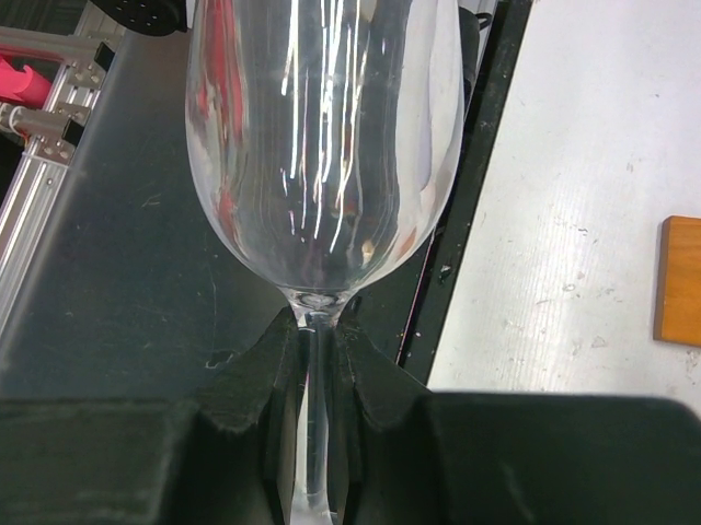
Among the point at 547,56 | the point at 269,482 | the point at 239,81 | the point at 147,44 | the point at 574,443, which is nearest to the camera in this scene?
the point at 574,443

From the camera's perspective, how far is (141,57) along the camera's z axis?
0.654 meters

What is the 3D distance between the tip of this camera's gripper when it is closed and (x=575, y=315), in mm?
411

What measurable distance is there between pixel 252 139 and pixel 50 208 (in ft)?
2.169

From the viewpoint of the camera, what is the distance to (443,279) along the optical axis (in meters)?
0.518

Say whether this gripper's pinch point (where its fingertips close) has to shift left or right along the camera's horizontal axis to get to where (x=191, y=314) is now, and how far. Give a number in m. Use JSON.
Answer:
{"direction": "left", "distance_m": 0.178}

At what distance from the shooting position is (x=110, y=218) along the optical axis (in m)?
0.605

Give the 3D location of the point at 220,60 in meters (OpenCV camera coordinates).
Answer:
(-0.028, -0.043, 0.099)

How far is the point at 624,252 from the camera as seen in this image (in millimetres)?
489

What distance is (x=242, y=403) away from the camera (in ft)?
0.253

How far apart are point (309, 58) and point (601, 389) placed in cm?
47.8

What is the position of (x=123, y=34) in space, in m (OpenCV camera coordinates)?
(-0.331, -0.333, 0.669)

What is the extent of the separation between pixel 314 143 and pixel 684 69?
583mm

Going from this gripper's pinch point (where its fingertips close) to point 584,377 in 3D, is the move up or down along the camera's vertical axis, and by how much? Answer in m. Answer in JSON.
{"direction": "down", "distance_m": 0.094}

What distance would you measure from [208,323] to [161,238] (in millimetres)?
128

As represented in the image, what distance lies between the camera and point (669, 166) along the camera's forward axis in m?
0.499

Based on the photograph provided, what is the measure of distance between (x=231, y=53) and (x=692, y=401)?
0.520 meters

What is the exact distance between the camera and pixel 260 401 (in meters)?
0.077

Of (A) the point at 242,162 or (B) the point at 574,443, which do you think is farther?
(A) the point at 242,162

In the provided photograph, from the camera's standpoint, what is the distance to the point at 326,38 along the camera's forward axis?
9.2 centimetres

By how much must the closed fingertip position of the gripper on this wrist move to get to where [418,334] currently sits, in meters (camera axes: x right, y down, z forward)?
(0.083, 0.058, 0.361)

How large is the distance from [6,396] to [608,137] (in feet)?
2.556

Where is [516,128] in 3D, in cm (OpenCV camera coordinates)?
(18.4, -14.9, 53.7)

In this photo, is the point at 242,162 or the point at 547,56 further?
the point at 547,56

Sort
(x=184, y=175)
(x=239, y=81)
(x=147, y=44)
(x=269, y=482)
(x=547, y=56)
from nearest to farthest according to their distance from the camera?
(x=269, y=482)
(x=239, y=81)
(x=547, y=56)
(x=184, y=175)
(x=147, y=44)

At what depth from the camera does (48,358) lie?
578mm

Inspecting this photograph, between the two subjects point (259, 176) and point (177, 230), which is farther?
point (177, 230)
